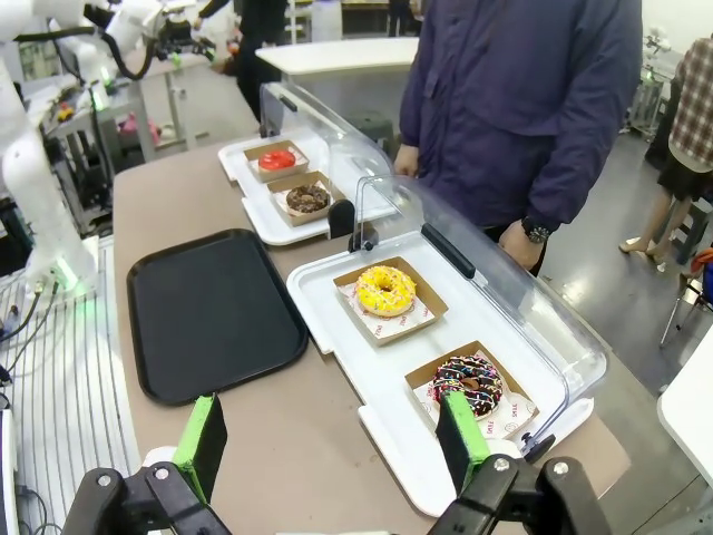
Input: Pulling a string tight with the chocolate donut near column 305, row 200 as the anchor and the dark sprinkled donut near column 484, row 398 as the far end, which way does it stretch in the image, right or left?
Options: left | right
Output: right
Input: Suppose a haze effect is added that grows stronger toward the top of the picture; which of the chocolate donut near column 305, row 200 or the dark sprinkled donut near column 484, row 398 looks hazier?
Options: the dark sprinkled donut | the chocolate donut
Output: the chocolate donut
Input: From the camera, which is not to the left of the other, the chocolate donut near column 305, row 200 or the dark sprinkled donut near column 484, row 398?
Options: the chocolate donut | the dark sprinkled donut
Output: the dark sprinkled donut
